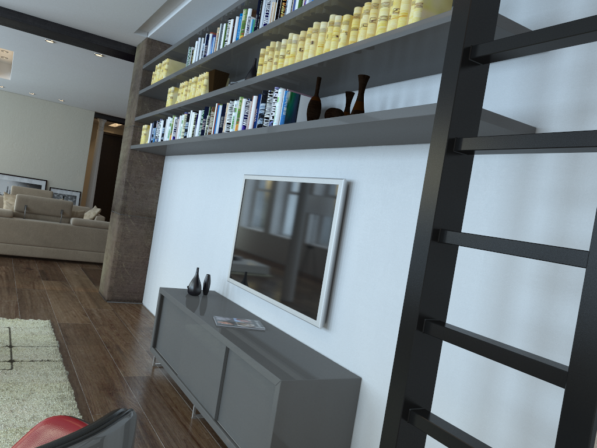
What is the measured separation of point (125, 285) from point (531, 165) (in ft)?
16.5

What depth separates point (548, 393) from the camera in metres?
1.69

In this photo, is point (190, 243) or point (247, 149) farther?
point (190, 243)

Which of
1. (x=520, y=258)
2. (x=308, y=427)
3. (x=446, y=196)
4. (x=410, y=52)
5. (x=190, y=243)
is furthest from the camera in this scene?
(x=190, y=243)

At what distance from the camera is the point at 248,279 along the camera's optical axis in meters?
3.57

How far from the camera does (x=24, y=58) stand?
789cm

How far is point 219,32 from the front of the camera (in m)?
3.84

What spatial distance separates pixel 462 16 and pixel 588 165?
0.64 m

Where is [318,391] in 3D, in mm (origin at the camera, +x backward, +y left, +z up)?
(-2379, -90, -769)

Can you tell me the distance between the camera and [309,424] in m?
2.37

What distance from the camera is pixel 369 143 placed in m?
2.58

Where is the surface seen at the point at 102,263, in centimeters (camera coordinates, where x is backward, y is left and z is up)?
(-844, 320, -65)

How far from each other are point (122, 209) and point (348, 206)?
378 centimetres

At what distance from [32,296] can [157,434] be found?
3410 mm

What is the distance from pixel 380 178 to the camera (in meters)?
2.57

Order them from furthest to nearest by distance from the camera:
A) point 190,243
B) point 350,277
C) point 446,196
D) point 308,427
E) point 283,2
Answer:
point 190,243 > point 283,2 > point 350,277 > point 308,427 > point 446,196

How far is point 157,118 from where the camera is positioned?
5.28 meters

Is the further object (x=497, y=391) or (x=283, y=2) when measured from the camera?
(x=283, y=2)

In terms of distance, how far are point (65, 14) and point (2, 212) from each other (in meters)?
3.40

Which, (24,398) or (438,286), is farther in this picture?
(24,398)

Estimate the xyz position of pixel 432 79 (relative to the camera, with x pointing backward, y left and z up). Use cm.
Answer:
(-235, -61, 66)

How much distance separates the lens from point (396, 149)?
2502 mm

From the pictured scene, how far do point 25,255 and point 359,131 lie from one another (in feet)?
22.8
